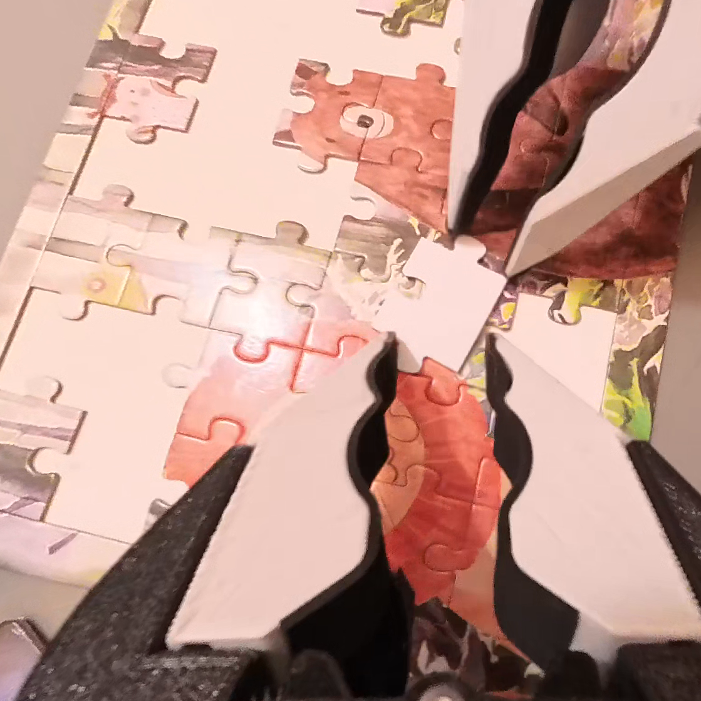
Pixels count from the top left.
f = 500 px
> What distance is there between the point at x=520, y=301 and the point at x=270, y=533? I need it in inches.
4.4 inches.
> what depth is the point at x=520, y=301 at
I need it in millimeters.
156 millimeters.
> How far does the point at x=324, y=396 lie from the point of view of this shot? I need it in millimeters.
110 millimeters.
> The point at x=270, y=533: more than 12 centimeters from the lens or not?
No.
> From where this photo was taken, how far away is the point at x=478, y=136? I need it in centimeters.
13.4 centimeters.
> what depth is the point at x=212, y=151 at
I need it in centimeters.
19.4 centimeters.
